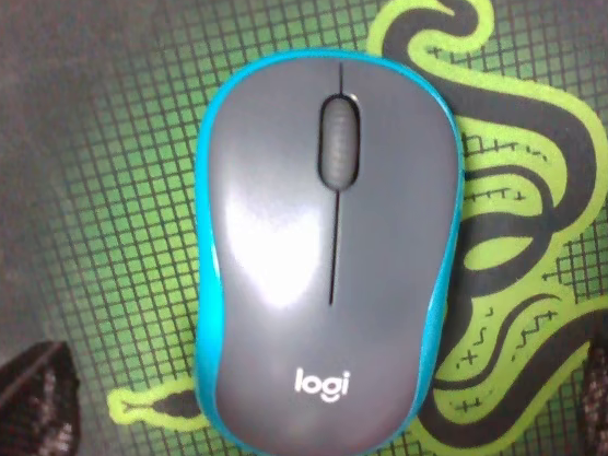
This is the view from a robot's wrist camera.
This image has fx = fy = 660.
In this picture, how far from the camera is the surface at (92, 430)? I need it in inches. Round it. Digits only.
7
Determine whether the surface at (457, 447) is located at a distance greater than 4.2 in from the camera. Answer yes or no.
yes
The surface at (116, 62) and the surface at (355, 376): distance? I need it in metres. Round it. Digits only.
0.09
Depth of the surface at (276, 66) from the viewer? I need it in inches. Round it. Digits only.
5
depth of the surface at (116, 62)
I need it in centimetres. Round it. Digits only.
15
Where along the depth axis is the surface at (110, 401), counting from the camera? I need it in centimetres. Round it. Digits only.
17
